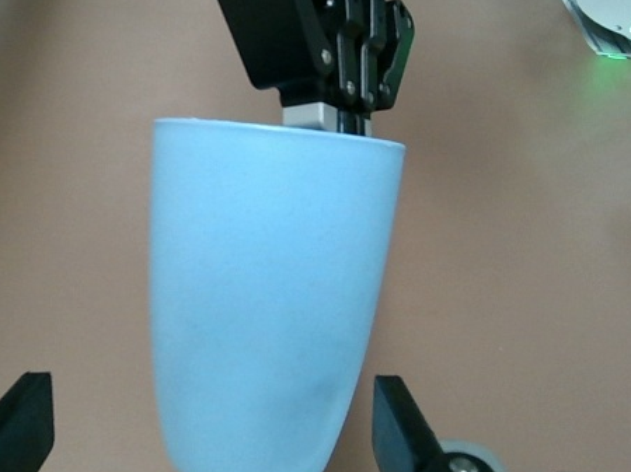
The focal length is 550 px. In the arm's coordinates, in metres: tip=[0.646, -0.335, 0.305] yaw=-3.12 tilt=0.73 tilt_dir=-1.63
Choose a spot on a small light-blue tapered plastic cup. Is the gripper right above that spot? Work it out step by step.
Small light-blue tapered plastic cup: pixel (275, 216)
Going straight down, the gripper lands at: (214, 427)
Gap right in the picture ~ 0.019 m
Gap up in the picture ~ 0.057 m
Picture right, in the arm's axes = (cos(yaw), sin(yaw)) = (cos(-3.12), sin(-3.12)) = (-1.000, -0.022)
Picture up, in the arm's axes = (-sin(yaw), cos(yaw)) = (0.022, -1.000)
Move = gap right * picture right + gap up * picture up = 0.019 * (-1.000, -0.022) + 0.057 * (0.022, -1.000) = (-0.018, -0.057) m
Goal = tip + move = (0.646, -0.335) + (-0.018, -0.057) = (0.628, -0.392) m
Length of the move = sqrt((-0.018)**2 + (-0.057)**2) = 0.060 m
Lined up (within 0.02 m)? 0.060 >= 0.02, so no
